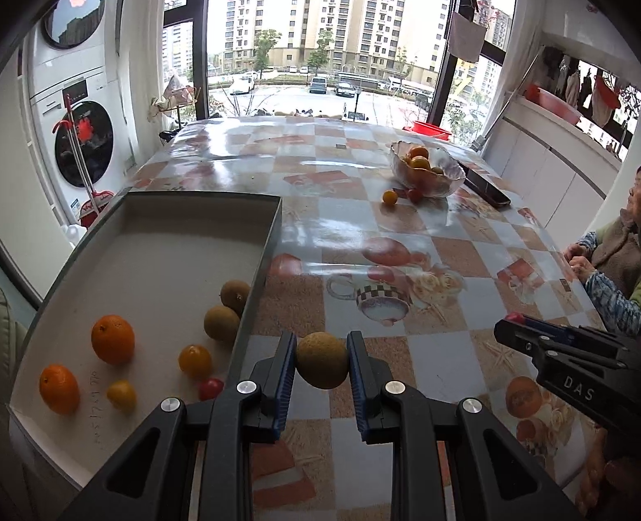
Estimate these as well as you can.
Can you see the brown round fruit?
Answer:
Yes.
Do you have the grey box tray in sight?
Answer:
Yes.
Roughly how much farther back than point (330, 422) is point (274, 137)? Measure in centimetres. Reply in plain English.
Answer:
Relative to the camera, point (274, 137) is deeper than point (330, 422) by 32.3 cm.
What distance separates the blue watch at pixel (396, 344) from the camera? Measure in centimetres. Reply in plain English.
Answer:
I can't answer that: there isn't a blue watch in the photo.
